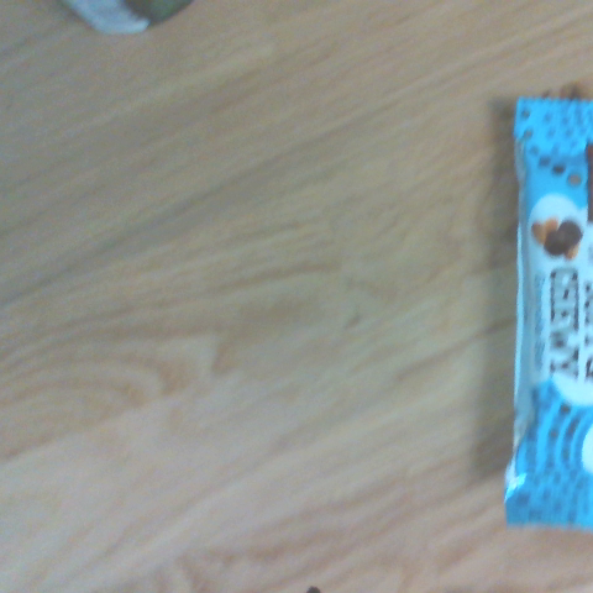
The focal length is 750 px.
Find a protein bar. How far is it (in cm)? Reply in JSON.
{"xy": [576, 316], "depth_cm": 24.8}
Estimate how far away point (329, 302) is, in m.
0.271
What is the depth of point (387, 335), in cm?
26.9
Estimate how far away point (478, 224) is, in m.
0.269
